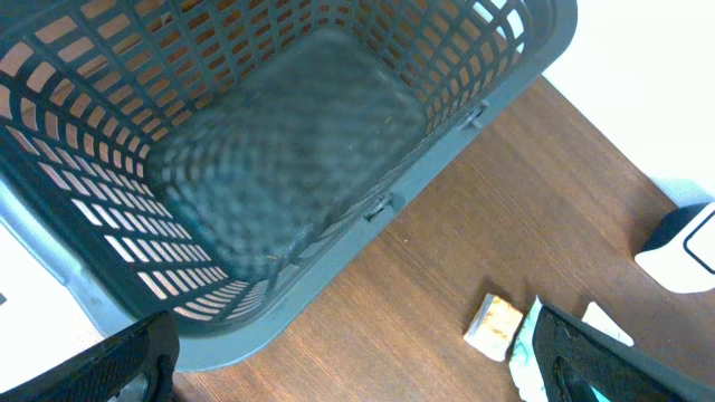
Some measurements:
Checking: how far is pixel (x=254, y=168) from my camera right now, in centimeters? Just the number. 48.6
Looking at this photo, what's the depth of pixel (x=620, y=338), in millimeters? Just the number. 530
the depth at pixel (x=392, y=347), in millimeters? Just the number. 492
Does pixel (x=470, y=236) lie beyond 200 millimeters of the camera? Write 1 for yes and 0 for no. 1
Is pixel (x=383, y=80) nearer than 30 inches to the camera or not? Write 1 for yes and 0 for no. 1
